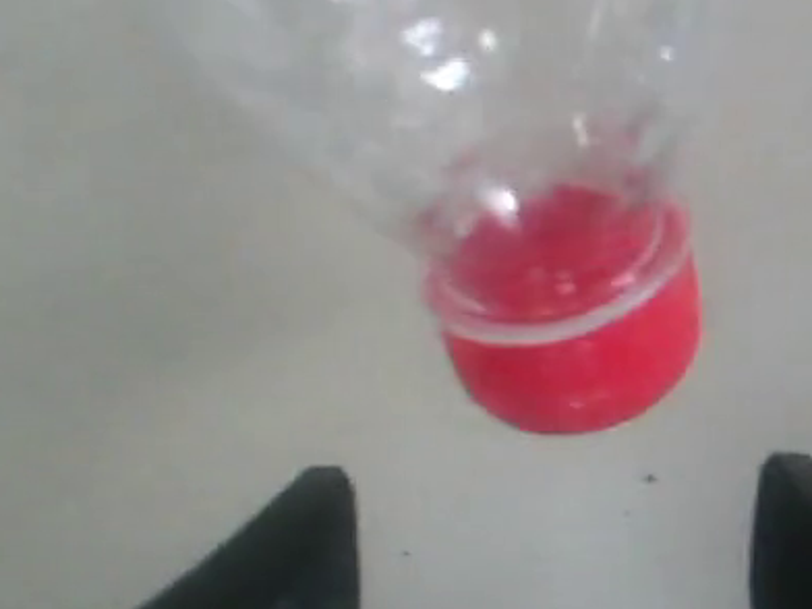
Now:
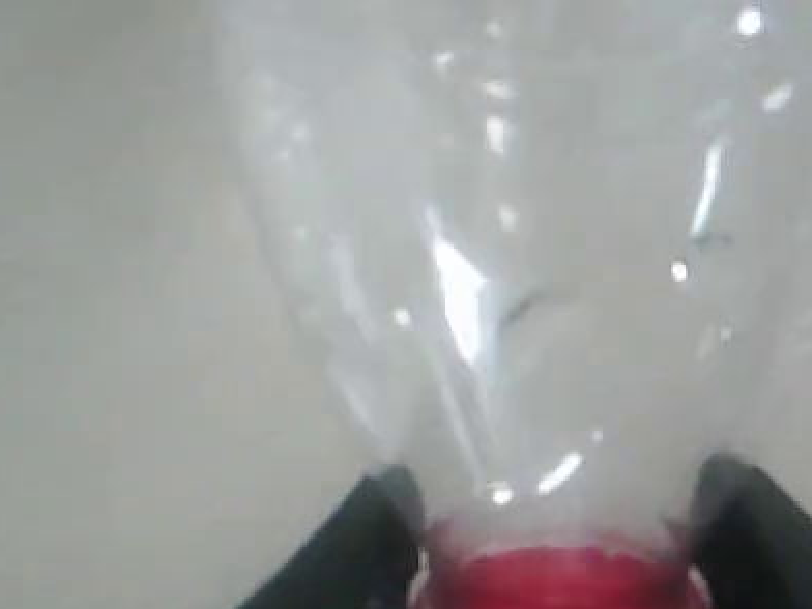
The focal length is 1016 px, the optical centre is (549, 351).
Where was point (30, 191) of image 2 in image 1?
out of view
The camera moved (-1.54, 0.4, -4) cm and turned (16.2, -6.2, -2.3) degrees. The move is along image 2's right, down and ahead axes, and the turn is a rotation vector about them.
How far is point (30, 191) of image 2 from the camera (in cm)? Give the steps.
Match in image 1: out of view, so can't triangulate
Depth by eye ≈ 20.3 cm
